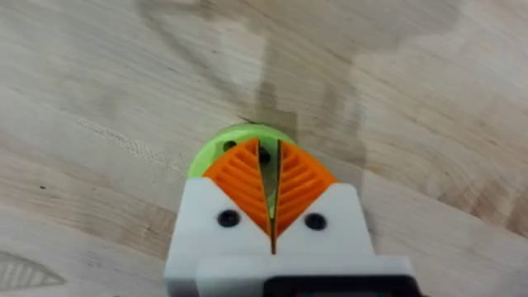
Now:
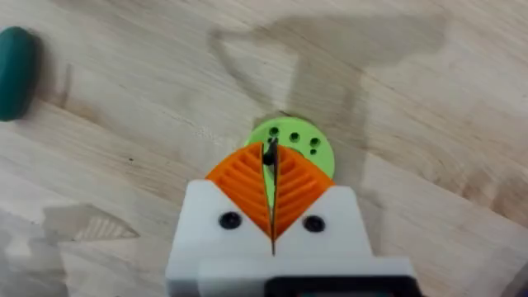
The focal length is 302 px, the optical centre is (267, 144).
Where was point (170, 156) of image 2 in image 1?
[95, 180]
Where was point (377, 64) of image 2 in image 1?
[366, 50]
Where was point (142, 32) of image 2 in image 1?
[34, 11]
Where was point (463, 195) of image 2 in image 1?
[472, 212]
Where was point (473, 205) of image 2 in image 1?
[485, 224]
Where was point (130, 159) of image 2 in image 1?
[42, 187]
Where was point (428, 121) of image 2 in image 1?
[432, 123]
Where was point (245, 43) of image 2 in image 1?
[185, 24]
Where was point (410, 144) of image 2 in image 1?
[409, 153]
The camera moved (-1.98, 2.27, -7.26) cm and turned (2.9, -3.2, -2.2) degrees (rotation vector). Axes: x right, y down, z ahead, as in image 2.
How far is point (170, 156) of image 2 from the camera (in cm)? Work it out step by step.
Match in image 1: (95, 180)
Lens distortion: small
Corrected for the turn = (95, 180) rotated by (-2.9, 3.2, 2.2) degrees = (114, 188)
Disparity in x = 114 - 170 = -56 px
Pixels from centre = 114 - 267 = -153 px
Depth = (focal length · move right - pixels from centre · move ahead) / disparity = (302 · (-1.98) - (-153) · (-7.26)) / (-56) = (-597.96 - 1110.78) / (-56) = -1708.74 / (-56) = 30.5 cm
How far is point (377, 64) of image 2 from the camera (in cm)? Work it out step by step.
Match in image 1: (366, 50)
Lens distortion: small
Corrected for the turn = (366, 50) rotated by (-2.9, 3.2, 2.2) degrees = (387, 69)
Disparity in x = 387 - 377 = 10 px
Pixels from centre = 387 - 267 = 120 px
Depth = (focal length · move right - pixels from centre · move ahead) / disparity = (302 · (-1.98) - 120 · (-7.26)) / 10 = (-597.96 - (-871.2)) / 10 = 273.24 / 10 = 27.3 cm
